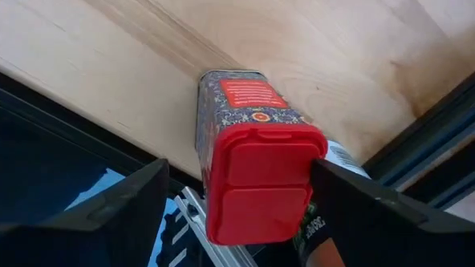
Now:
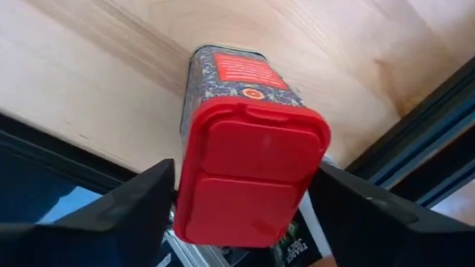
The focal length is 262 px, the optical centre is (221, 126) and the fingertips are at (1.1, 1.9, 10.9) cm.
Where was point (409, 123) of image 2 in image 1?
[422, 125]
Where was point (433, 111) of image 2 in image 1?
[443, 117]
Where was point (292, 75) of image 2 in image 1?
[312, 74]
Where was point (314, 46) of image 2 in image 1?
[333, 47]
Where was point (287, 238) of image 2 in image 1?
[307, 217]
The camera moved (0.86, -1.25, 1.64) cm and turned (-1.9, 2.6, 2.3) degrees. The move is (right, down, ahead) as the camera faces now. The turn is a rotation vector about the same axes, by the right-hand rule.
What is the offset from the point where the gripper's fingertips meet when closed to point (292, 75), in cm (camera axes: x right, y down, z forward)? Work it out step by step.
Match in image 1: (312, 74)
Lens distortion: small
Corrected for the turn = (312, 74) rotated by (1.9, -2.6, -2.3) degrees = (297, 62)
Shift in y = 62 - 75 = -13 px
Pixels from centre = 62 - 126 = -64 px
Depth = (focal length * move down - pixels from centre * move ahead) / shift = (262 * (-1.25) - (-64) * 1.64) / (-13) = (-327.5 - (-104.96)) / (-13) = -222.54 / (-13) = 17.1 cm
Right of the camera = (x - centre x) * depth / focal length = (292 - 221) * 17.1 / 262 = 4.6 cm
Down from the camera = (y - centre y) * depth / focal length = (75 - 126) * 17.1 / 262 = -3.3 cm
From the fingertips = (right, down, depth) - fingertips = (4.6, -3.3, 17.1) - (1.1, 1.9, 10.9) = (3.5, -5.2, 6.2) cm
Would the fingertips close on that exact spot? no
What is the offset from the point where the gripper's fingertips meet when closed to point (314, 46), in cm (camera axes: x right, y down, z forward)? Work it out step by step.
Match in image 1: (333, 47)
Lens distortion: small, but the parallax is too slight for a reliable depth
Depth ≈ 15.8 cm
Right of the camera = (x - centre x) * depth / focal length = (314 - 221) * 15.8 / 262 = 5.6 cm
Down from the camera = (y - centre y) * depth / focal length = (46 - 126) * 15.8 / 262 = -4.8 cm
From the fingertips = (right, down, depth) - fingertips = (5.6, -4.8, 15.8) - (1.1, 1.9, 10.9) = (4.5, -6.7, 4.9) cm
Would the fingertips close on that exact spot? no
